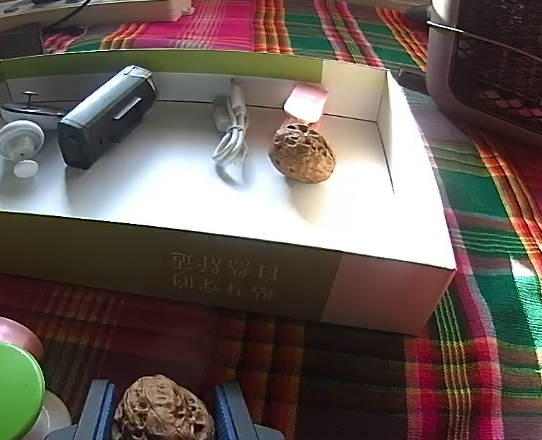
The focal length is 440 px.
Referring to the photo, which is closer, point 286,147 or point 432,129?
point 286,147

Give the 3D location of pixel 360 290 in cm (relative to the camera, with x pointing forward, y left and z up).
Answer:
(13.4, -2.9, -2.1)

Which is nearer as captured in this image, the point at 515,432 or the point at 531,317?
the point at 515,432

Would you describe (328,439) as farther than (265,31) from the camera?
No

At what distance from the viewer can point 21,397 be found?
88mm

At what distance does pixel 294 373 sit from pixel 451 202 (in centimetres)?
12.8

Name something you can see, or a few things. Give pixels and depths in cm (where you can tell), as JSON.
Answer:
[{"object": "brown walnut", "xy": [161, 429], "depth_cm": 9.3}, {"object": "small heater", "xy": [514, 35]}, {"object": "open green-sided box", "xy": [163, 270], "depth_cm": 13.7}, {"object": "white suction hook", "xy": [18, 141], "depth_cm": 19.0}, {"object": "white cable", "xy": [229, 137]}]

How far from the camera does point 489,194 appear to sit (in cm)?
22.1

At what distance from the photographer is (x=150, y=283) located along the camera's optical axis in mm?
142

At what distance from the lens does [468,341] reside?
0.15 meters

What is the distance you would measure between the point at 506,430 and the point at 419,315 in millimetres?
53

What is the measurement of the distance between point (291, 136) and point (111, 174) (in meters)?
0.09

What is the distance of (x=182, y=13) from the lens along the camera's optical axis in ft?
1.35

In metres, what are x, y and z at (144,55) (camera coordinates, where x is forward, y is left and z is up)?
(0.235, 0.068, 0.098)

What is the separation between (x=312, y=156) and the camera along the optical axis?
7.37 inches

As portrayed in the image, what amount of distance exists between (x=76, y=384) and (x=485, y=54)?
27.9 centimetres

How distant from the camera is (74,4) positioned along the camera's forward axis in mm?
383

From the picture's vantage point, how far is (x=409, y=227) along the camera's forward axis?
175 millimetres
